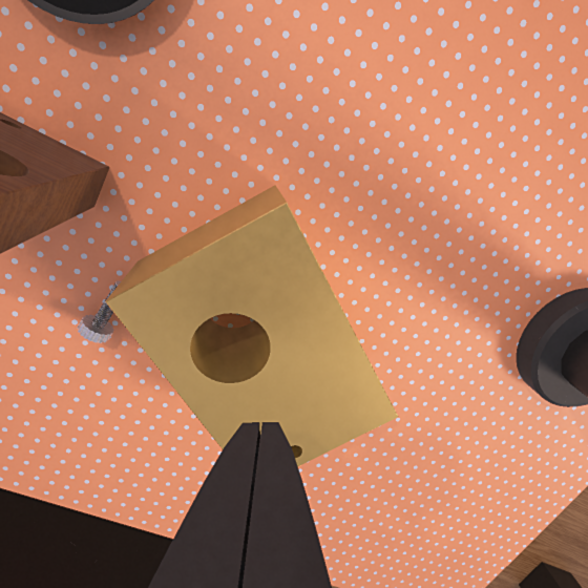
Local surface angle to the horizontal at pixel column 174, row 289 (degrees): 0 degrees
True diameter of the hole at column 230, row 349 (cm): 4 cm
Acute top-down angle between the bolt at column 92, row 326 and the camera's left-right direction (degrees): 55 degrees
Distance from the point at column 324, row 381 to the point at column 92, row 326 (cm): 14 cm
